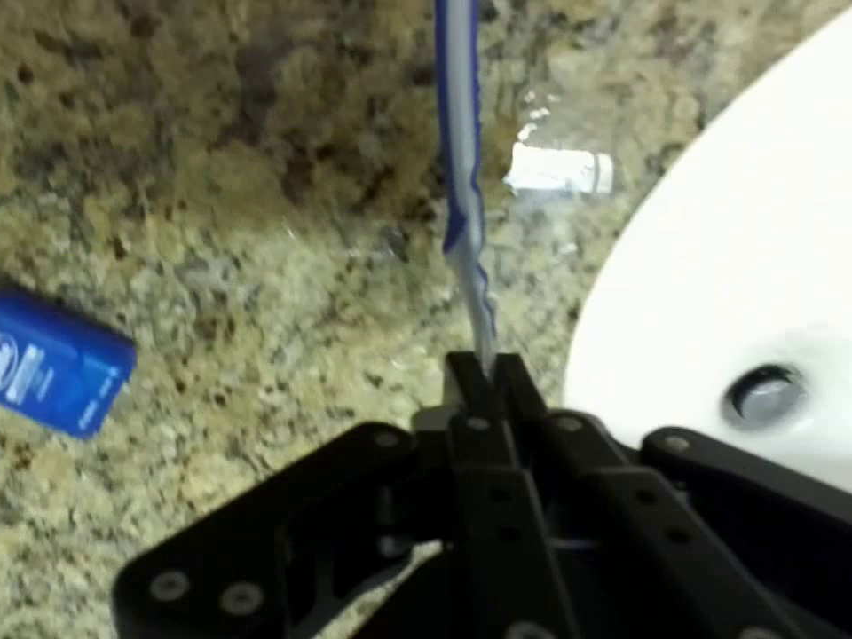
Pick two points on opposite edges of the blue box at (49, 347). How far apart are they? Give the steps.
Real size ~ 3.9 cm
Endpoints: (20, 414), (67, 310)
Size in pixels = sqrt((67 - 20)**2 + (414 - 310)**2) = 114 px
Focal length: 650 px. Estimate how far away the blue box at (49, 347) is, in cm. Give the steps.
Distance from the camera = focal length * real size / size in pixels = 650 * 3.9 / 114 = 22.2 cm
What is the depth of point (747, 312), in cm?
24.6
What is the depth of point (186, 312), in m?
0.230
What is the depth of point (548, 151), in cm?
20.4
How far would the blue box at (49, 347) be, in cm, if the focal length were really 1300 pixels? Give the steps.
Distance from the camera = focal length * real size / size in pixels = 1300 * 3.9 / 114 = 44.5 cm
